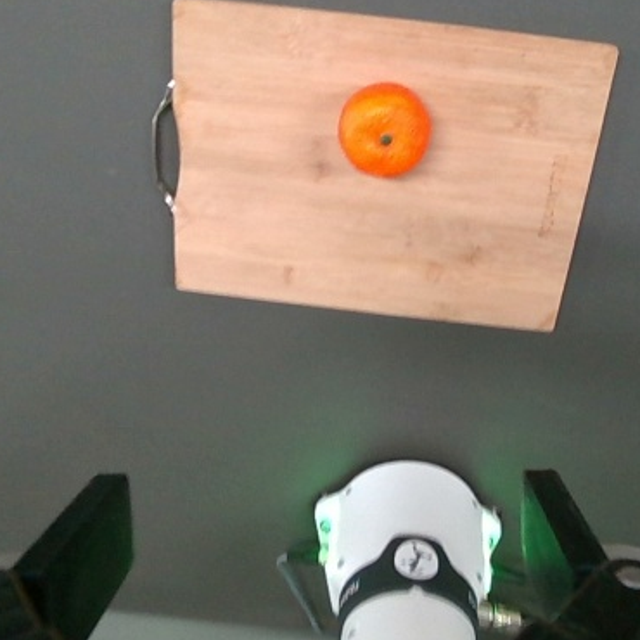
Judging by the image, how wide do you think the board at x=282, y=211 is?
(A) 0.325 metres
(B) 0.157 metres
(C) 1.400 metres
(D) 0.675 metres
A
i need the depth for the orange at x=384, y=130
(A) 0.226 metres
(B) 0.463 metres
B
